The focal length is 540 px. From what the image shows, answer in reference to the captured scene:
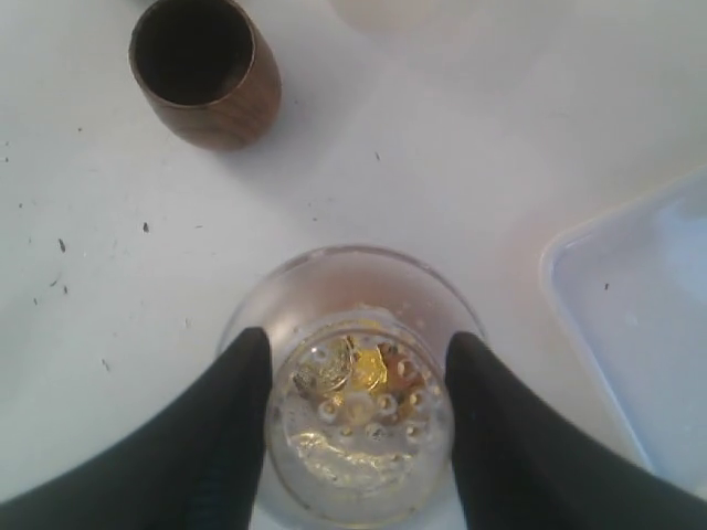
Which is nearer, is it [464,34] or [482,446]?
[482,446]

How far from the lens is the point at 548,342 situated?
1.056ft

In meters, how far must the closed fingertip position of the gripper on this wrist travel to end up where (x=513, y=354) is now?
0.224

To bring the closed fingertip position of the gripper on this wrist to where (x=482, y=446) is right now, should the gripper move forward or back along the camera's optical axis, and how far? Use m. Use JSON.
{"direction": "back", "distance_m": 0.030}

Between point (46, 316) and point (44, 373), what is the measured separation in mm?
34

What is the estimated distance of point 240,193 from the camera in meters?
0.342

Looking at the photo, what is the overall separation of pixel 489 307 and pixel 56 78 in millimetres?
312

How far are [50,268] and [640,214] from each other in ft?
1.182

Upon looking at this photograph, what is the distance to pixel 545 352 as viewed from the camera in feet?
1.053

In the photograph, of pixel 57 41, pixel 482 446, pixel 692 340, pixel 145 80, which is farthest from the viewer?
pixel 57 41

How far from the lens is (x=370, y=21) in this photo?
35.8cm

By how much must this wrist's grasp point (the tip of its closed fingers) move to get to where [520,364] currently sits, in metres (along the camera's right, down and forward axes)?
(0.097, 0.039, 0.200)

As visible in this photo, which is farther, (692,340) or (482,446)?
(692,340)

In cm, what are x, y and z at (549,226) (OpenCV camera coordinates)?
(12.0, -0.9, 33.3)

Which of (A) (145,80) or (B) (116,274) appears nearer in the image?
(A) (145,80)

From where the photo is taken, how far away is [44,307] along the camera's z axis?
1.093 feet

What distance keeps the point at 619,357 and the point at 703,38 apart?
8.30 inches

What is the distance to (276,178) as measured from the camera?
0.343m

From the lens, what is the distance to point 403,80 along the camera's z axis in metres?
0.351

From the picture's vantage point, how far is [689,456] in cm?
30.9

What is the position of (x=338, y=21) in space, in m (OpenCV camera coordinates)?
(-0.009, -0.144, 0.359)

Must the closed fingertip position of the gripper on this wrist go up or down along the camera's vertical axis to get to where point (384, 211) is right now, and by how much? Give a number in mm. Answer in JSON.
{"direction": "up", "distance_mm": 52}

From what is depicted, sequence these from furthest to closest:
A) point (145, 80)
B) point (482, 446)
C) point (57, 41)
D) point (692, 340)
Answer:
point (57, 41) > point (692, 340) > point (145, 80) > point (482, 446)

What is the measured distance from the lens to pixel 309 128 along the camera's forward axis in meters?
0.348

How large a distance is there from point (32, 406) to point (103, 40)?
23.4 centimetres

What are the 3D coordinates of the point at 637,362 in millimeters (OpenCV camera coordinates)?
(165, 70, 318)

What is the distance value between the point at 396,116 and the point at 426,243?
0.276ft
